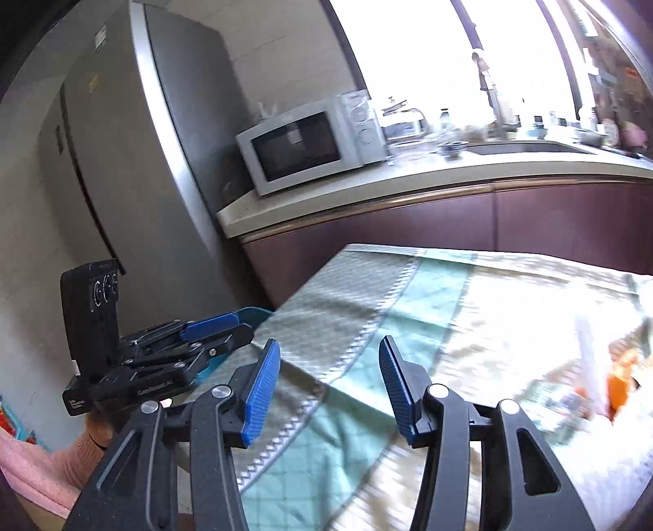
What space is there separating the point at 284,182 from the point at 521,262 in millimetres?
759

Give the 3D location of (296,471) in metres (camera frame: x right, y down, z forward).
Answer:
(-0.029, 0.172, 0.181)

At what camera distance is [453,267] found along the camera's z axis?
348mm

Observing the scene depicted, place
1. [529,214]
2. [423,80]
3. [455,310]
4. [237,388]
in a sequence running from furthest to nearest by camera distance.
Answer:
1. [423,80]
2. [529,214]
3. [455,310]
4. [237,388]

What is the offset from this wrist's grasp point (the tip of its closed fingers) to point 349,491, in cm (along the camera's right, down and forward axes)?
(1.7, 13.4, 2.3)

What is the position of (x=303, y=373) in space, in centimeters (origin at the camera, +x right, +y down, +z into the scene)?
(-2.8, 10.4, 27.7)

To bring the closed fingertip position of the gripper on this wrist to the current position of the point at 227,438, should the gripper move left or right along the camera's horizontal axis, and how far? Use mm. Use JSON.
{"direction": "left", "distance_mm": 33}

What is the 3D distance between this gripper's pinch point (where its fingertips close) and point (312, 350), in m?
0.19

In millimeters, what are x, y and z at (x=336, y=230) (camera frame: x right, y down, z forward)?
(22, -142, 671)

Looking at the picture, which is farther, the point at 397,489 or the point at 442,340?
the point at 442,340

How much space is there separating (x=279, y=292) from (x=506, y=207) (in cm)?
75.5

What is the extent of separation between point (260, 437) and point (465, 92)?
4.995 feet

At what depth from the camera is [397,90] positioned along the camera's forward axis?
0.94 meters

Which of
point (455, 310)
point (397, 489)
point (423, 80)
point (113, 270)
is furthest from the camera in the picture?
point (423, 80)

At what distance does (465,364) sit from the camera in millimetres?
220

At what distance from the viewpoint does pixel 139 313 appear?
0.90 m

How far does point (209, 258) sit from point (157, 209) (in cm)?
22.8

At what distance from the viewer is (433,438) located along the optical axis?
0.213ft

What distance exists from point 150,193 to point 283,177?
451 mm

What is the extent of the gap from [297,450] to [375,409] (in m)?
0.09

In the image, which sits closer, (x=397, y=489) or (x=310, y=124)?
(x=397, y=489)

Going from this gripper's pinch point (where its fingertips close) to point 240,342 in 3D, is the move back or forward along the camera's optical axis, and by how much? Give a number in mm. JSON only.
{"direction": "forward", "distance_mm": 72}

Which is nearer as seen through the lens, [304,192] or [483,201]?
[483,201]

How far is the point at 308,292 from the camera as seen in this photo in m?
0.41

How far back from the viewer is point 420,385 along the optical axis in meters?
0.09

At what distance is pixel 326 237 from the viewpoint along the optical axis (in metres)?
0.69

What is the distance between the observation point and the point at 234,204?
76.3 cm
